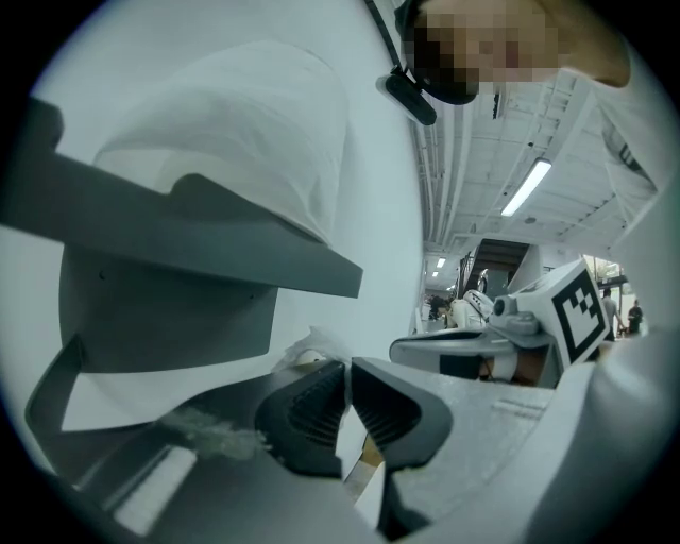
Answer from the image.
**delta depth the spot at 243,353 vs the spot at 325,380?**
approximately 52 millimeters

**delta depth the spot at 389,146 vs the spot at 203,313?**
approximately 393 millimeters

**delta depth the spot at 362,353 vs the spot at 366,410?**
approximately 351 millimeters

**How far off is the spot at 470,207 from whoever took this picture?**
approximately 2304 millimeters

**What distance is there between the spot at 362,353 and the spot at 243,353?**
approximately 374 millimeters

